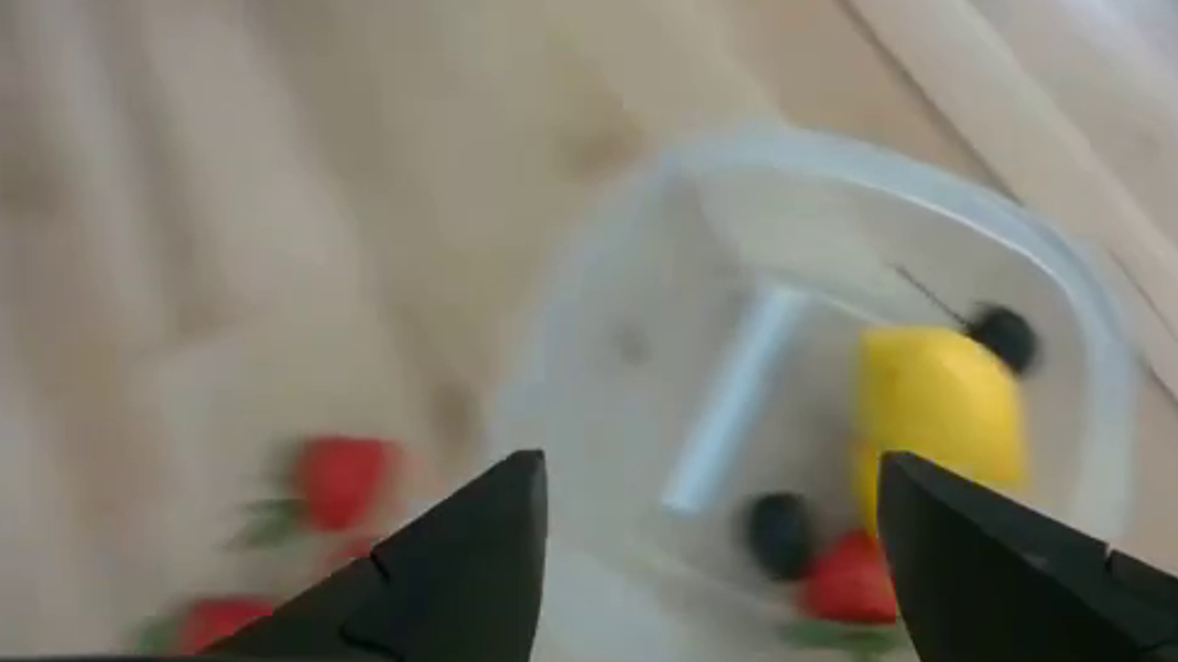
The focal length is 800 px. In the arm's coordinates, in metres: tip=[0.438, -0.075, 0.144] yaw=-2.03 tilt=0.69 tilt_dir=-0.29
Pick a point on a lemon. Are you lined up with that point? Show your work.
Lemon: at (940, 412)
Where the gripper would land if lowered straight down: (755, 555)
Offset right in the picture: about 0.052 m
Offset up in the picture: about 0.036 m
Picture right, in the arm's axes = (cos(yaw), sin(yaw)) = (cos(-2.03), sin(-2.03)) = (-0.443, -0.896)
Picture up, in the arm's axes = (-sin(yaw), cos(yaw)) = (0.896, -0.443)
Move = offset right * picture right + offset up * picture up = 0.052 * (-0.443, -0.896) + 0.036 * (0.896, -0.443) = (0.009, -0.063) m
Goal = tip + move = (0.438, -0.075) + (0.009, -0.063) = (0.447, -0.138) m
Length of the move = sqrt(0.009^2 + (-0.063)^2) = 0.064 m
Lined up (within 0.02 m)? 0.064 >= 0.02, so no
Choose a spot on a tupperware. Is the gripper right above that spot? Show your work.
Tupperware: at (612, 332)
Where the gripper would land if lowered straight down: (755, 555)
Offset right in the picture: about -0.047 m
Offset up in the picture: about 0.077 m
Picture right, in the arm's axes = (cos(yaw), sin(yaw)) = (cos(-2.03), sin(-2.03)) = (-0.443, -0.896)
Picture up, in the arm's axes = (-sin(yaw), cos(yaw)) = (0.896, -0.443)
Move = offset right * picture right + offset up * picture up = -0.047 * (-0.443, -0.896) + 0.077 * (0.896, -0.443) = (0.090, 0.008) m
Goal = tip + move = (0.438, -0.075) + (0.090, 0.008) = (0.528, -0.067) m
Length of the move = sqrt(0.090^2 + 0.008^2) = 0.090 m
Lined up (within 0.02 m)? 0.090 >= 0.02, so no
